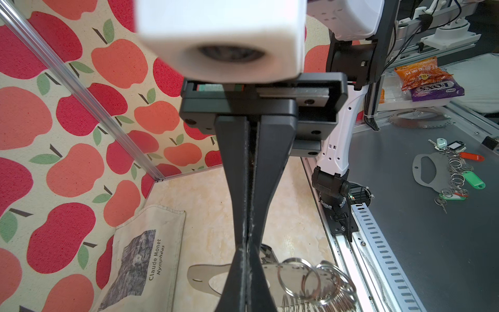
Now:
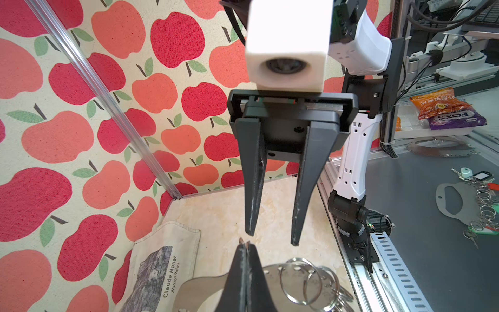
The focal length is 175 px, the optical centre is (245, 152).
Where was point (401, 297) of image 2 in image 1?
[377, 261]
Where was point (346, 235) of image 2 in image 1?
[328, 208]
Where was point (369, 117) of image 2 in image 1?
[355, 89]
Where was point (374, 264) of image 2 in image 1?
[354, 234]
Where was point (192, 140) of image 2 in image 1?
[170, 118]
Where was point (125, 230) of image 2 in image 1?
[103, 216]
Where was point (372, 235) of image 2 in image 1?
[352, 206]
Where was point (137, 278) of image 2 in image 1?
[121, 262]
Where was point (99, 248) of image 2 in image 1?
[75, 237]
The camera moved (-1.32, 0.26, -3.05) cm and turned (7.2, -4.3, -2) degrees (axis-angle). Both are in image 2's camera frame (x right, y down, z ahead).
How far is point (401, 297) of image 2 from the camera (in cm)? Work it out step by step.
Match in image 1: (377, 261)
Lens distortion: small, but non-square pixels can throw off triangulation
Depth by eye ~ 38.6 cm
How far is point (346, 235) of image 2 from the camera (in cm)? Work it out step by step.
Match in image 1: (328, 208)
Lens distortion: small, but non-square pixels can throw off triangulation
Depth by eye ~ 50.4 cm
